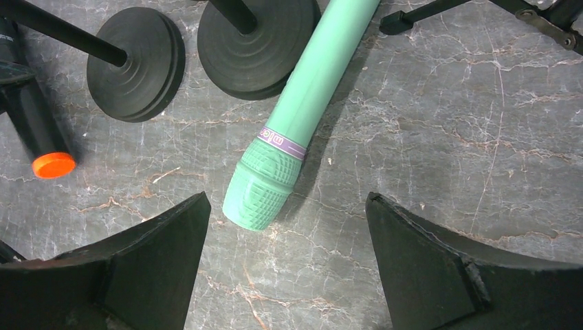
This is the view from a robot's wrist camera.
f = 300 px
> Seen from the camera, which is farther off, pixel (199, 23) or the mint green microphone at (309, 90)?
pixel (199, 23)
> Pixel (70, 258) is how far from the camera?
7.0 cm
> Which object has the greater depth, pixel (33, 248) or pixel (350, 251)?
pixel (33, 248)
